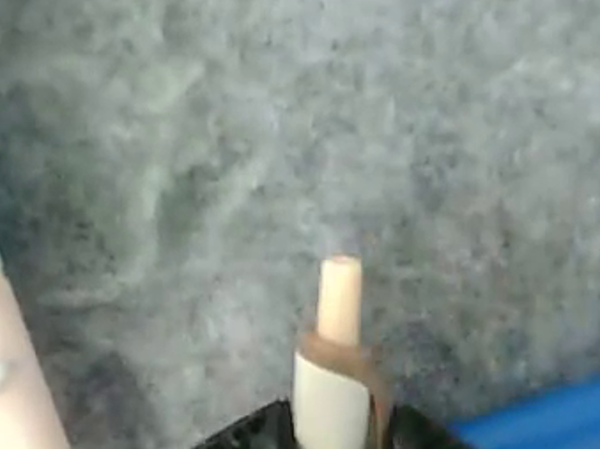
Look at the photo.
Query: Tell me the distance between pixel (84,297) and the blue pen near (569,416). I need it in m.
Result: 0.081 metres
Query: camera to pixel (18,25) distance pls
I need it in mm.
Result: 128 millimetres
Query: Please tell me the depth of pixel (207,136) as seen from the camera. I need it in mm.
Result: 128 millimetres
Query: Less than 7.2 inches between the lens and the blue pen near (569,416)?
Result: yep
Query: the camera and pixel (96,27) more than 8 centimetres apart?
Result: yep
